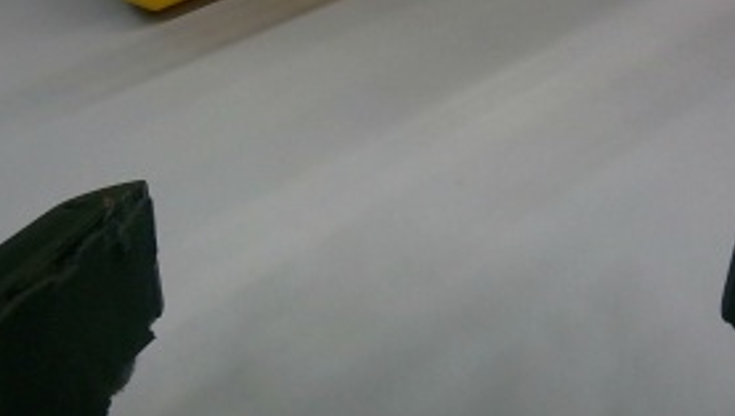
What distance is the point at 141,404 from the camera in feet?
0.510

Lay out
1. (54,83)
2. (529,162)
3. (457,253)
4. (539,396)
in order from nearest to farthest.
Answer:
1. (539,396)
2. (457,253)
3. (529,162)
4. (54,83)

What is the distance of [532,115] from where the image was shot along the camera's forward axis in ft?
0.692

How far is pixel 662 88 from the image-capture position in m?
0.214

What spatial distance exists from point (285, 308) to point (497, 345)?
6.1cm

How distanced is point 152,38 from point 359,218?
0.142m

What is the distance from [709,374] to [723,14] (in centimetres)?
17.1

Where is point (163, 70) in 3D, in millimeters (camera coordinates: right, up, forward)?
(-86, 58, 243)

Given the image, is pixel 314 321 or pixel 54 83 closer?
pixel 314 321

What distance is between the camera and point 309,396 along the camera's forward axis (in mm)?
153

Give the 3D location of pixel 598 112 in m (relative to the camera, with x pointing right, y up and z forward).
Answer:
(0.086, 0.035, 0.209)

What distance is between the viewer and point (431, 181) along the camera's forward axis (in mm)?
195

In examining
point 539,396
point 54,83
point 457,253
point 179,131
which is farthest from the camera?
point 54,83

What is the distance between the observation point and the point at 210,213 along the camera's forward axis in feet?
0.635

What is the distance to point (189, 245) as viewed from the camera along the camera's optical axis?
0.186 metres

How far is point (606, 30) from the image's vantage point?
0.239 m

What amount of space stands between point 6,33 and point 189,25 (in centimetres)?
8.7

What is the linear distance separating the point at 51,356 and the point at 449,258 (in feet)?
0.410

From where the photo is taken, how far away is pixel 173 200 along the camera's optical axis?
7.82 inches

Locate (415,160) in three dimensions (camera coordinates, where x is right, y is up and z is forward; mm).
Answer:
(17, 17, 201)

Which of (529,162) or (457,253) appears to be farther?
(529,162)

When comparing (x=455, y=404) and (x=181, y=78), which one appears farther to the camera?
(x=181, y=78)

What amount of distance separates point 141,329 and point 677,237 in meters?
0.157
